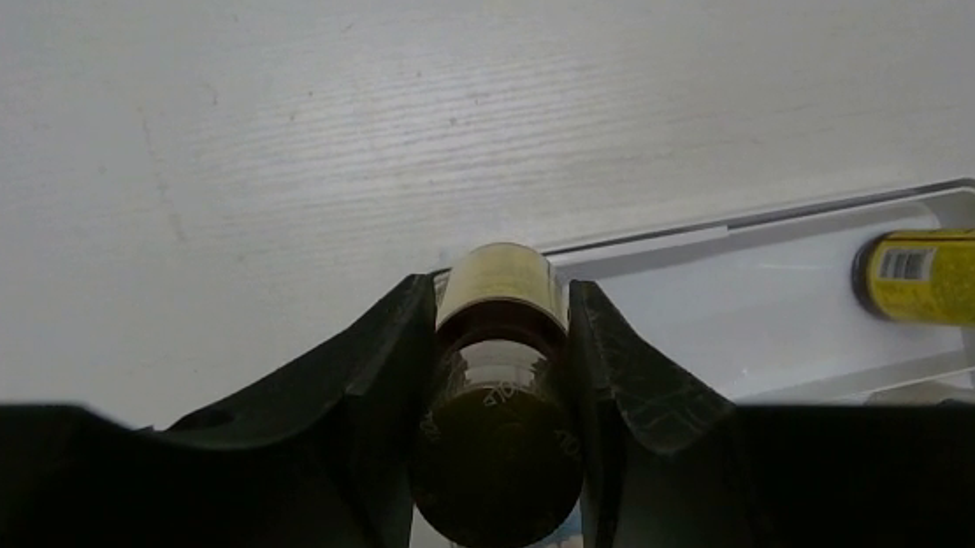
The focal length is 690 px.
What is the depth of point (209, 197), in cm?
31.1
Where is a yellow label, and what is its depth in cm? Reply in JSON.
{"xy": [928, 276], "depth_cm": 28.3}
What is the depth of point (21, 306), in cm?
29.8
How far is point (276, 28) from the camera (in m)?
0.321
